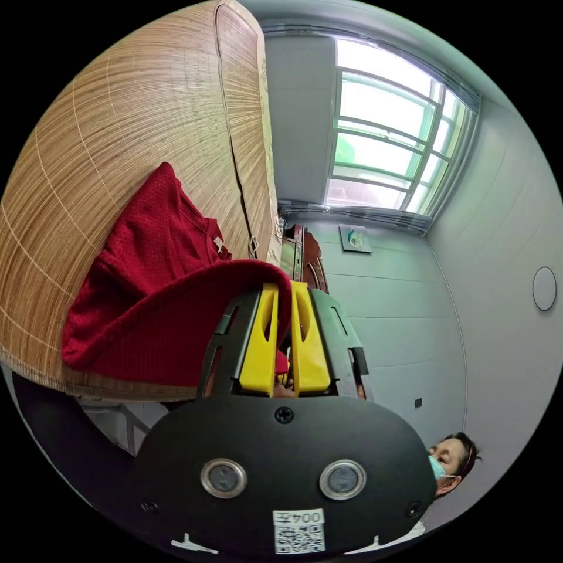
Give me the range from the camera to the spot at 216,216. Report lengths in m. 0.50
Estimate the camera's range to the spot at 288,234. Report lengths in m. 2.48
depth check: the spot at 285,195 vs the spot at 402,298, which is farther spot at 285,195
Need to know if the spot at 270,167 is further from the camera than the spot at 321,277. Return a boolean. false
So how far is the spot at 402,298 from the spot at 288,234 (m)? 1.98
